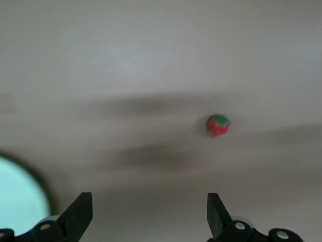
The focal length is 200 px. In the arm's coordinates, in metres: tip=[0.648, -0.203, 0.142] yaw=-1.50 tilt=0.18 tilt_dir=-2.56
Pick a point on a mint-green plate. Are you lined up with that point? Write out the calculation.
Mint-green plate: pixel (20, 193)
Going straight down, the gripper lands at: (147, 140)
Error right in the image ~ -0.201 m
Error up in the image ~ -0.076 m
Image right, in the arm's axes = (cos(yaw), sin(yaw)) = (cos(-1.50), sin(-1.50)) = (0.071, -0.997)
Image up, in the arm's axes = (-sin(yaw), cos(yaw)) = (0.997, 0.071)
Move = error right * image right + error up * image up = -0.201 * (0.071, -0.997) + (-0.076) * (0.997, 0.071) = (-0.090, 0.195) m
Goal = tip + move = (0.648, -0.203) + (-0.090, 0.195) = (0.558, -0.008) m
Distance to move = sqrt((-0.090)**2 + 0.195**2) = 0.215 m
Lined up (within 0.02 m)? 0.215 >= 0.02, so no
